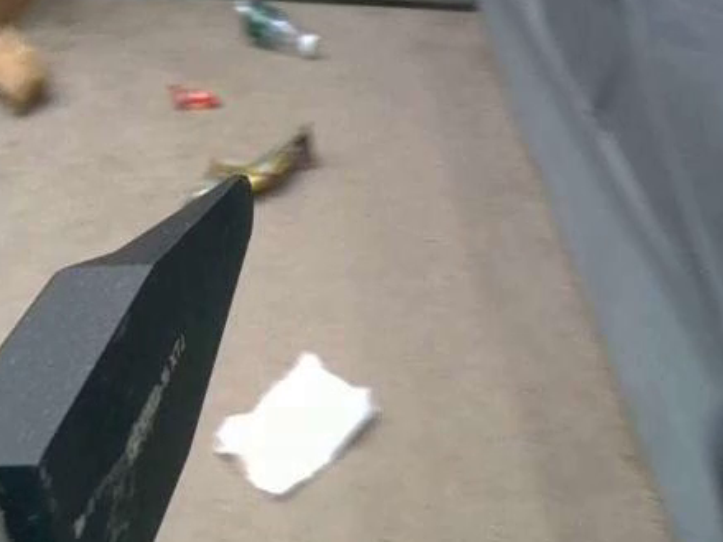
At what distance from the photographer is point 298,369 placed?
2.671 feet

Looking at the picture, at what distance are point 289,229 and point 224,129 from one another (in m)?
0.29

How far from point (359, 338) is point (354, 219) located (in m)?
0.22

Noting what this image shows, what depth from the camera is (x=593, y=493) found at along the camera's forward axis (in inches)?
27.91

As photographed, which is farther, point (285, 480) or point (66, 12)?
point (66, 12)

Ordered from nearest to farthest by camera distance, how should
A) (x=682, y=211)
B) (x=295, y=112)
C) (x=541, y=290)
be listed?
(x=682, y=211) → (x=541, y=290) → (x=295, y=112)

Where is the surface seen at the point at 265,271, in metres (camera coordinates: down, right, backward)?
(-0.001, -0.105, -0.967)

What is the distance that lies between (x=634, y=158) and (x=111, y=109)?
88.3cm

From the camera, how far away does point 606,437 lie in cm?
75.5

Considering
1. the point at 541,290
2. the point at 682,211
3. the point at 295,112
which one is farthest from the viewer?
the point at 295,112

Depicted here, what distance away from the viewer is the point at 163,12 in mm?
1691

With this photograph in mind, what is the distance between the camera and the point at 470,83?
1.44 metres

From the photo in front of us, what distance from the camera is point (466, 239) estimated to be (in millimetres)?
1019

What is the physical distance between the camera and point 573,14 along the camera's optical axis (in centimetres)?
83.9

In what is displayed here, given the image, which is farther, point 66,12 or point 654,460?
point 66,12

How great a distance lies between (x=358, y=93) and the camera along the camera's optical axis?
1.38 meters

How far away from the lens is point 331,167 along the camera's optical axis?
3.839ft

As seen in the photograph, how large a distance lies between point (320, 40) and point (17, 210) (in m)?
0.67

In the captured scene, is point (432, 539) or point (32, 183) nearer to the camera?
point (432, 539)

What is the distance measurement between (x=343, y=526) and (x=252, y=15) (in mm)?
1043

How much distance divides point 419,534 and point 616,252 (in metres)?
0.31

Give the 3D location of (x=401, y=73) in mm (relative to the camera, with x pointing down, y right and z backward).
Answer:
(-268, 76, -1455)

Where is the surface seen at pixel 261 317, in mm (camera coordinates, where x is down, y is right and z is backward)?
(36, -101, -891)
